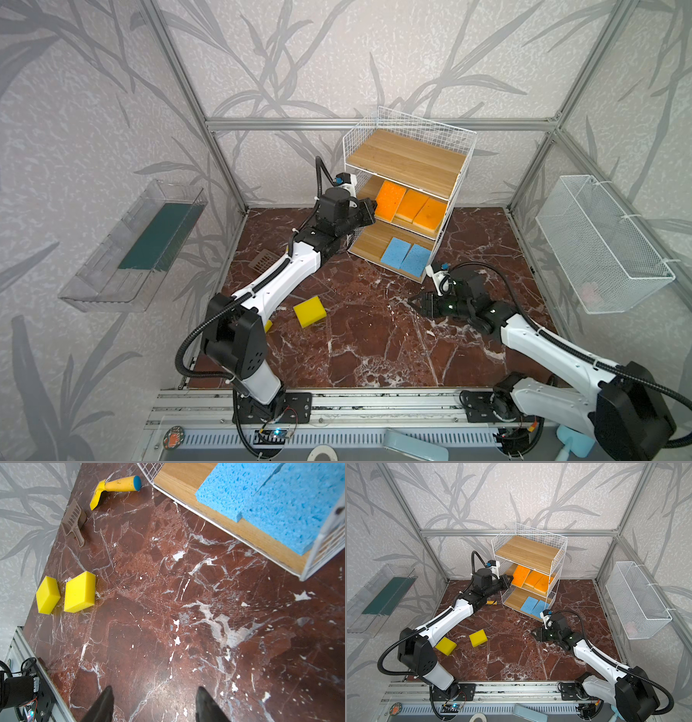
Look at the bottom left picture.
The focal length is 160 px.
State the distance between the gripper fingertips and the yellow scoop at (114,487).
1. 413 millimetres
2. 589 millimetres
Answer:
1
